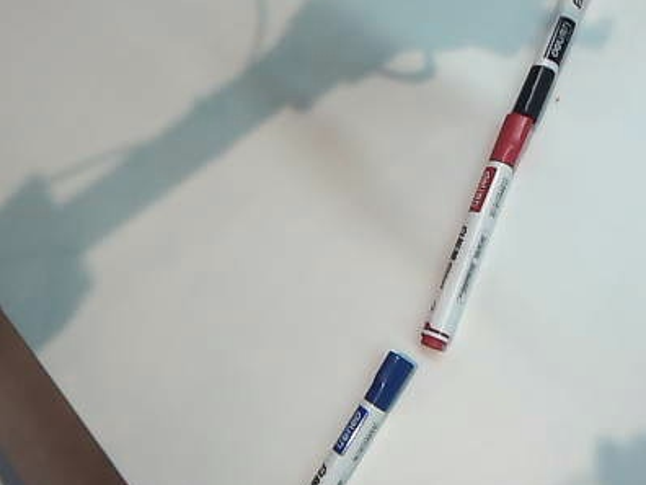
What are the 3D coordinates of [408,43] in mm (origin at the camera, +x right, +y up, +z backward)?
(56, 130, -485)

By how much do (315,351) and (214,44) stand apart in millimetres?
239

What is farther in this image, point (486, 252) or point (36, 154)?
point (36, 154)

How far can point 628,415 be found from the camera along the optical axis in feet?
1.26

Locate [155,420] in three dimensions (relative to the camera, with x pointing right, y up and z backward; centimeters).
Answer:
(-10.6, -11.2, -46.9)

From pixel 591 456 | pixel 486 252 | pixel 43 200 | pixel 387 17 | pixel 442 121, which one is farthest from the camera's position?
pixel 43 200

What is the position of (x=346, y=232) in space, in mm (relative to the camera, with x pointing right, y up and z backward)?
(15, 6, -463)

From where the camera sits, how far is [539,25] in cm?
45.9

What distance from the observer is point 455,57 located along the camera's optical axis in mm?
471

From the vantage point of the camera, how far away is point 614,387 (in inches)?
15.35

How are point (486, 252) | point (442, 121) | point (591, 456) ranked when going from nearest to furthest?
1. point (591, 456)
2. point (486, 252)
3. point (442, 121)

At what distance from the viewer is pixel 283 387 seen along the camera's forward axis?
448 mm

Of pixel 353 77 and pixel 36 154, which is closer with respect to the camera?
pixel 353 77

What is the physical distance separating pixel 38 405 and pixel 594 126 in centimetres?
128.4

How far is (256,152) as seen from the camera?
49.9 centimetres

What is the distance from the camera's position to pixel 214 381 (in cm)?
46.3

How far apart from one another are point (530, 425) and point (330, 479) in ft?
0.37

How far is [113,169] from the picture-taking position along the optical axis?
0.53m

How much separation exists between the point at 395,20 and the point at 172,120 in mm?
171

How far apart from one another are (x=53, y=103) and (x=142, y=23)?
0.303 ft

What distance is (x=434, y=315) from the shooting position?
0.42m

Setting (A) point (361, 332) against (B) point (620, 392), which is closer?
(B) point (620, 392)

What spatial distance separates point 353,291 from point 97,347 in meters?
0.18
